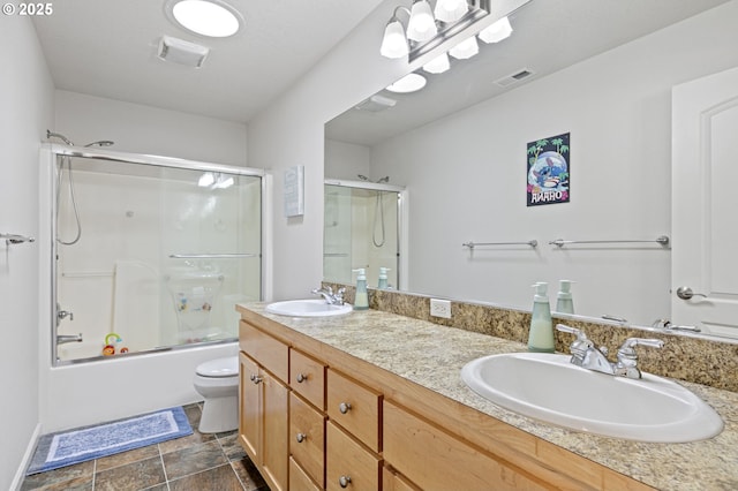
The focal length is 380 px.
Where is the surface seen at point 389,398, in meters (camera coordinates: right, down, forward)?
(0.05, 0.39, 0.96)

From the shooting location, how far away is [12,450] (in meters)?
1.69

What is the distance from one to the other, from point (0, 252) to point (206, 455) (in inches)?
54.0

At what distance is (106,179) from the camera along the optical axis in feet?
10.5

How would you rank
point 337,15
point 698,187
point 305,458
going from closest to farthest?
1. point 698,187
2. point 305,458
3. point 337,15

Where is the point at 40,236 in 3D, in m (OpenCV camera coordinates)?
(-2.00, -0.05, 2.32)

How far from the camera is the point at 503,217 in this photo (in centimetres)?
139

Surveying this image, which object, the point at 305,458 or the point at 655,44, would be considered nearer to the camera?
the point at 655,44

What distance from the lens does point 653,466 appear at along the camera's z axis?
1.75 ft

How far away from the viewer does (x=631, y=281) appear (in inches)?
41.1

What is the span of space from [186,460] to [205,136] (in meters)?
2.70

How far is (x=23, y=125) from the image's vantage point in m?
1.92

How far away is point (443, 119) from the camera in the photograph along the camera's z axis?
1654 mm

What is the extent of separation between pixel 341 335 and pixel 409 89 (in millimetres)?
1186

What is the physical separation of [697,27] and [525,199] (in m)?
0.60

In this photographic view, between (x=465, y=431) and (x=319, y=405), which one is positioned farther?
(x=319, y=405)

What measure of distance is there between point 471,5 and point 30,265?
2544 millimetres

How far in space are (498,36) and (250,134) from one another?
9.15 ft

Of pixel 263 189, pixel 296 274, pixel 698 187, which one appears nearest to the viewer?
pixel 698 187

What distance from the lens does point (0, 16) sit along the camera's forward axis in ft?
4.91

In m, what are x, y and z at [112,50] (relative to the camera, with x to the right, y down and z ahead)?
(-1.60, -1.22, 2.38)

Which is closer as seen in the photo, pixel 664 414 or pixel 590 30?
pixel 664 414

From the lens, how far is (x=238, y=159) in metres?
3.75
